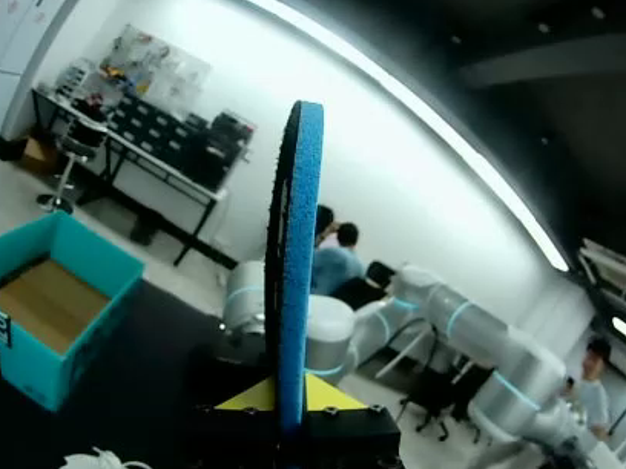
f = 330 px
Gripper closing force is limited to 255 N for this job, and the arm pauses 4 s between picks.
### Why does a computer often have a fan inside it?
The fan moves air over the hot parts to keep them from overheating.

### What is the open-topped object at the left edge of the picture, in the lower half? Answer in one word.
Box

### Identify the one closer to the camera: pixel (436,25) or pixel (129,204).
The nearer one is pixel (436,25).

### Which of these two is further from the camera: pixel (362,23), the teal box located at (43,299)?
Pixel (362,23) is the farther one.

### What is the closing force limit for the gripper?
255 N

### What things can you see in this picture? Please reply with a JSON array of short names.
["teal box", "thin blue and black object", "white robot arm", "people", "desk", "stool", "ceiling light"]

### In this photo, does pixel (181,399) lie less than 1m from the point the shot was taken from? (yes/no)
yes

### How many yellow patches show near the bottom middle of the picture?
There are two yellow patches.

